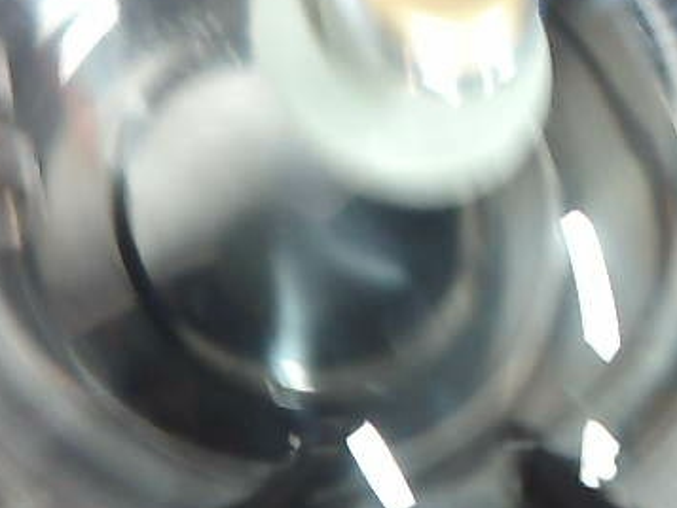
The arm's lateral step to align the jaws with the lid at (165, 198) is 0.080 m to the left.
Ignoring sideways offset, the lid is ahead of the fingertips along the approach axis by 0.144 m.
